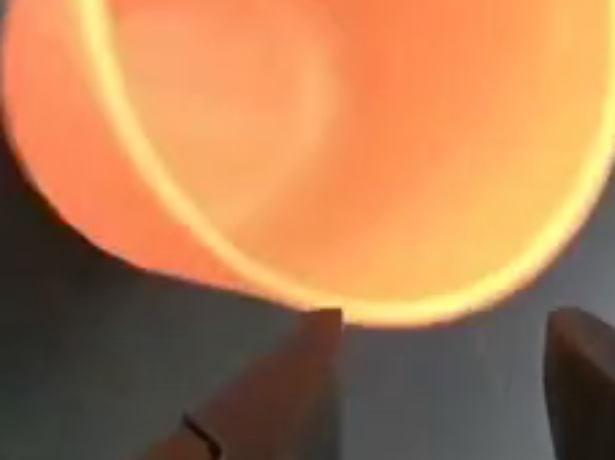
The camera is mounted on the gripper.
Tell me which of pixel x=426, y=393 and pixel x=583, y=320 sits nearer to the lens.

pixel x=583, y=320

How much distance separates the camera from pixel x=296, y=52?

7.9 inches

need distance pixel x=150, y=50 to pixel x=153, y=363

2.7 inches

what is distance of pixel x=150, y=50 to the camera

7.5 inches

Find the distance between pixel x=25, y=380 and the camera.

7.2 inches

